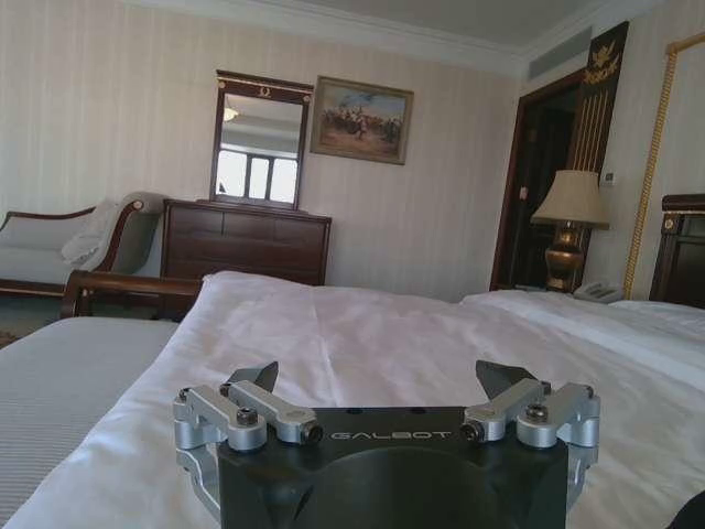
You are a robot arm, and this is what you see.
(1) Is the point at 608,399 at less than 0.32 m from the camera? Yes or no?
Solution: no
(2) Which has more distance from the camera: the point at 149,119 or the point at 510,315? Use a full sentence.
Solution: Between the point at 510,315 and the point at 149,119, the one lying at greater depth is the point at 149,119.
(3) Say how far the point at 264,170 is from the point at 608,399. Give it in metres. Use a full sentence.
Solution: From the point at 264,170 to the point at 608,399 it is 3.05 m.
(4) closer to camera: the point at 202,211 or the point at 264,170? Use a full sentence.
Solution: Of the point at 264,170 and the point at 202,211, the one nearer the lens is the point at 202,211.
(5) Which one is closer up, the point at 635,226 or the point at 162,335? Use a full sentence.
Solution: In the depth comparison of the point at 635,226 and the point at 162,335, the closer one is the point at 162,335.
